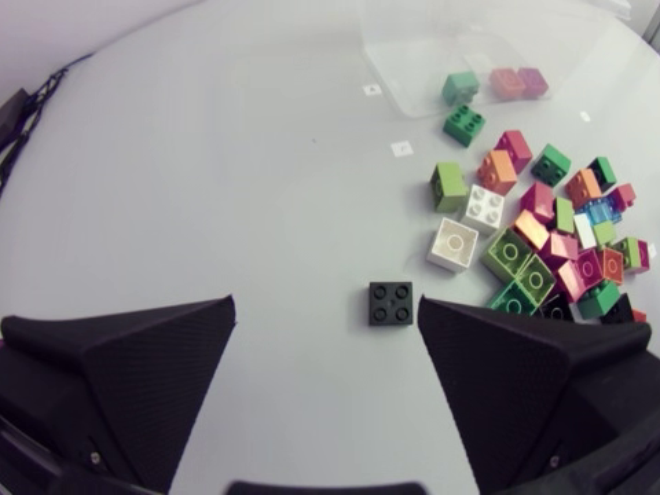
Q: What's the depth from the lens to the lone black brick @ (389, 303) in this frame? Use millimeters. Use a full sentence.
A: The camera sees the lone black brick @ (389, 303) at a depth of 221mm.
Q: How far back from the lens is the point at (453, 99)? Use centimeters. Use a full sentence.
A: From the viewpoint of this photo, the point at (453, 99) is 26.9cm away.
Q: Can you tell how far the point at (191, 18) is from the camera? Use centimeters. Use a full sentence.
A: Measured from the camera, the point at (191, 18) is 40.1cm away.
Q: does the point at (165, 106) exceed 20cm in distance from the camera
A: yes
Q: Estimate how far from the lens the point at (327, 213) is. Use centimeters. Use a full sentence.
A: The distance between the lens and the point at (327, 213) is 26.3cm.
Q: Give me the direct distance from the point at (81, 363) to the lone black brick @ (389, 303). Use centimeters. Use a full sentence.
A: Measured point to point, the point at (81, 363) and the lone black brick @ (389, 303) are 20.3cm apart.
